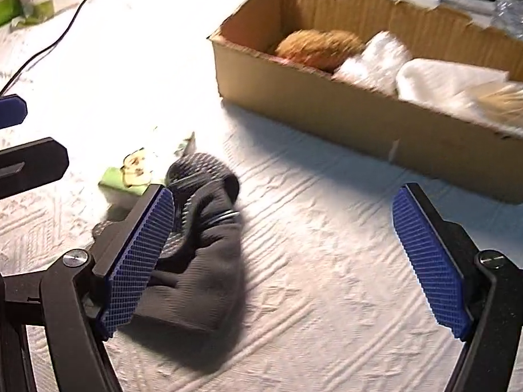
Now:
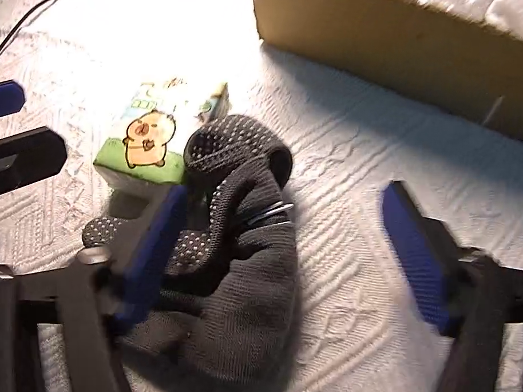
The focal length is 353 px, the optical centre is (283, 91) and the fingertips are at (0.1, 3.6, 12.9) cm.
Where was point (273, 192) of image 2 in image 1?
[226, 203]
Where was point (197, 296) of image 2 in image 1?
[173, 273]
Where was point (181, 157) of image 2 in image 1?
[162, 180]
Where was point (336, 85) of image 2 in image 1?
[276, 133]
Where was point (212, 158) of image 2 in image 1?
[184, 180]
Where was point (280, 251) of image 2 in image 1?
[230, 240]
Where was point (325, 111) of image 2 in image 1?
[266, 152]
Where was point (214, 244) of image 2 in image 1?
[185, 237]
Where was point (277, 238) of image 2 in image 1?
[228, 233]
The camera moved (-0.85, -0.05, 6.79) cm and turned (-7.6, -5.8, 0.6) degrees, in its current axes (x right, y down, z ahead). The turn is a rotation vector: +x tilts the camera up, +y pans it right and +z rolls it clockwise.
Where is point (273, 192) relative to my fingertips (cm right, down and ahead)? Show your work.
In image 1: (226, 203)
Lens distortion: too large to triangulate
Estimated depth ≈ 12.7 cm
Right of the camera = (x - centre x) × depth / focal length = (273 - 283) × 12.7 / 353 = -0.4 cm
Down from the camera = (y - centre y) × depth / focal length = (192 - 91) × 12.7 / 353 = 3.6 cm
Offset = (right, down, depth) - fingertips = (-0.4, 3.6, 12.7) - (0.1, 3.6, 12.9) = (-0.5, 0.0, -0.2) cm
If I closed now, would that point be between the fingertips? yes
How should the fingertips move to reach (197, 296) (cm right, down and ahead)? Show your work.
In image 1: (173, 273)
Lens distortion: large, but it mostly cancels out here
With the camera's turn undone = (173, 273) rotated by (7.6, 5.8, -0.6) degrees = (218, 214)
Disparity in y = 214 - 296 = -82 px
Pixels from centre = 214 - 91 = 123 px
Depth = (focal length × move down - pixels from centre × move ahead) / disparity = (353 × (-0.05) - 123 × 6.79) / (-82) = (-17.65 - 835.17) / (-82) = -852.82 / (-82) = 10.4 cm
Right of the camera ≈ -3.0 cm
Down from the camera ≈ 7.0 cm
Offset = (right, down, depth) - fingertips = (-3.0, 7.0, 10.4) - (0.1, 3.6, 12.9) = (-3.1, 3.4, -2.5) cm
If I closed now, would that point be between the fingertips? no
